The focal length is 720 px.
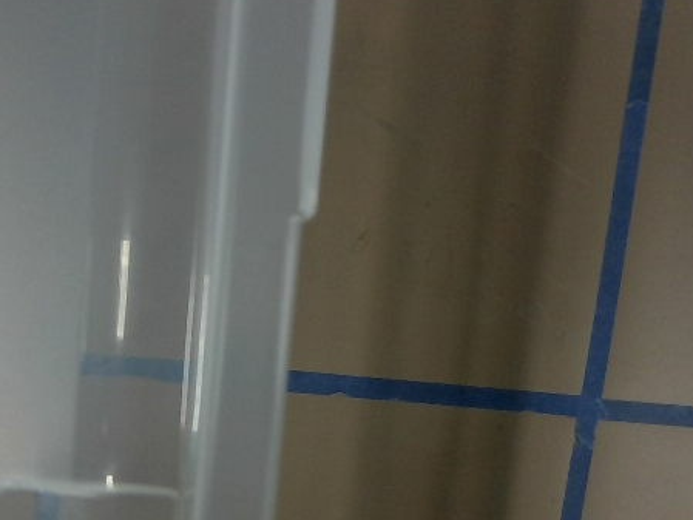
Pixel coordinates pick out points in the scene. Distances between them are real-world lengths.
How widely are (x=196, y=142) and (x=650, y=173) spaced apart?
0.651ft

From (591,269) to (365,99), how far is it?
4.96 inches

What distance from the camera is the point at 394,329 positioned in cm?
31.9

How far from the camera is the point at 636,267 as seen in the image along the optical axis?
1.085 feet

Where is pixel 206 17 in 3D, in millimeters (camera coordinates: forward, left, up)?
(297, 58, 99)

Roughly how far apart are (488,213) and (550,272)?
0.039m

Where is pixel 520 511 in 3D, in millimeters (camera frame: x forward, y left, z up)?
(334, -81, -117)

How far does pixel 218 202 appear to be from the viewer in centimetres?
30.4

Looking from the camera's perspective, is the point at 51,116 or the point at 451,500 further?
the point at 451,500

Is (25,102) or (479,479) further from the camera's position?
(479,479)

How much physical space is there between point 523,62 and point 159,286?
183mm

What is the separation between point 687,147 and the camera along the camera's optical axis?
0.329 meters

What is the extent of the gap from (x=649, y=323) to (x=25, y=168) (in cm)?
28.1

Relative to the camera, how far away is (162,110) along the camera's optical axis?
29.8 cm

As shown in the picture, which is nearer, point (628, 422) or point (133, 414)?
point (133, 414)

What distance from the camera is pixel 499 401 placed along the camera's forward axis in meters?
0.328

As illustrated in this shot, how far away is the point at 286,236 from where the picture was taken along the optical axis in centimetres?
30.9

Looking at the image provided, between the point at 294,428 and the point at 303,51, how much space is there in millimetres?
163

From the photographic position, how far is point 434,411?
325 millimetres

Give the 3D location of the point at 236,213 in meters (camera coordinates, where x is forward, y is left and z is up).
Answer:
(0.306, 0.047, 0.020)

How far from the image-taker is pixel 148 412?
30.7cm
